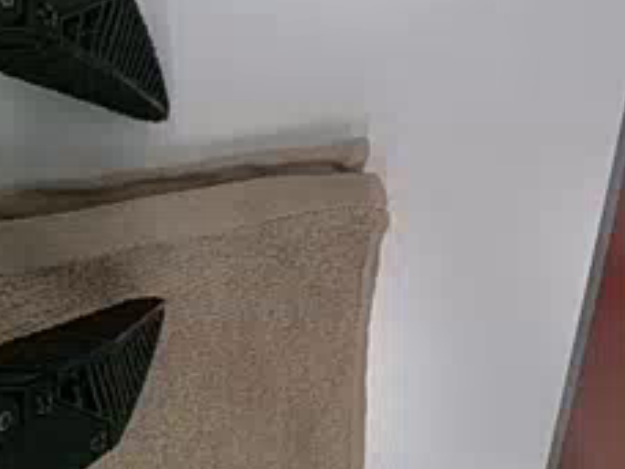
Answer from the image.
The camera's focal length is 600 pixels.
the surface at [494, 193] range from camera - 310 millimeters.
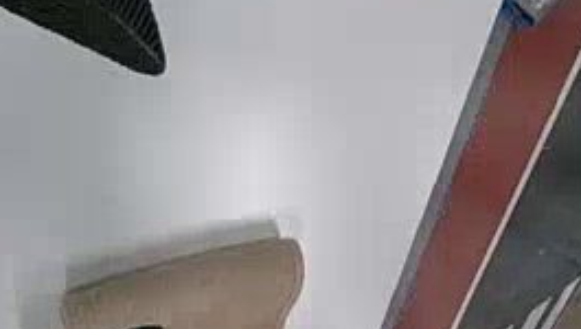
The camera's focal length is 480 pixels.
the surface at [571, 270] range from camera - 4873 millimeters.
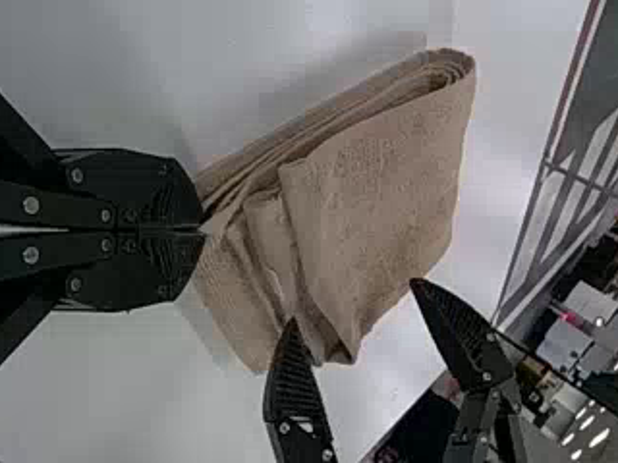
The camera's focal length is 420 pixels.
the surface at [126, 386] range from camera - 264 millimeters.
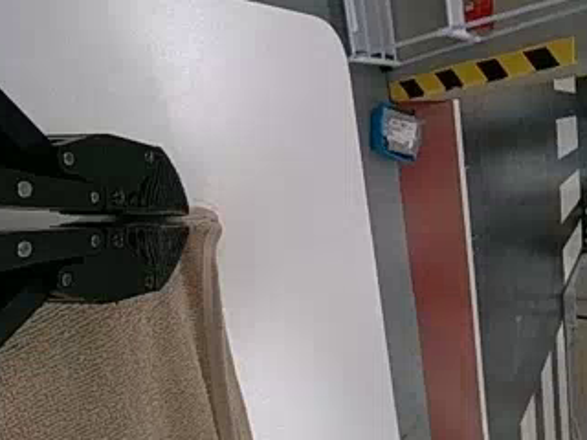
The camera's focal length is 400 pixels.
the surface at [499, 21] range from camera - 1516 millimeters.
